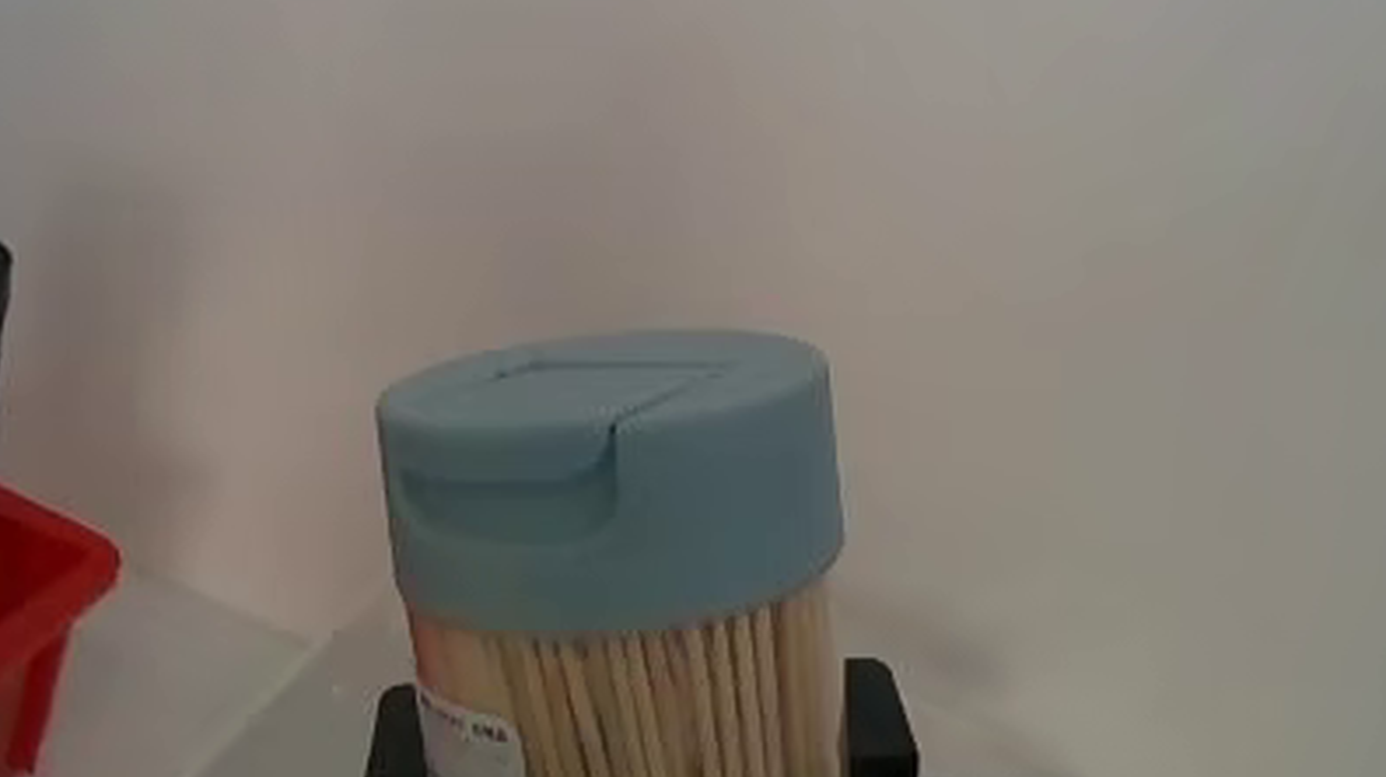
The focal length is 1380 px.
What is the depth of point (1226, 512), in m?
0.420
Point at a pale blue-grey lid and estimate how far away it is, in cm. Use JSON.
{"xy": [607, 484], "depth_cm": 12.8}
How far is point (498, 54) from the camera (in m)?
0.441
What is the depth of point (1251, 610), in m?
0.427
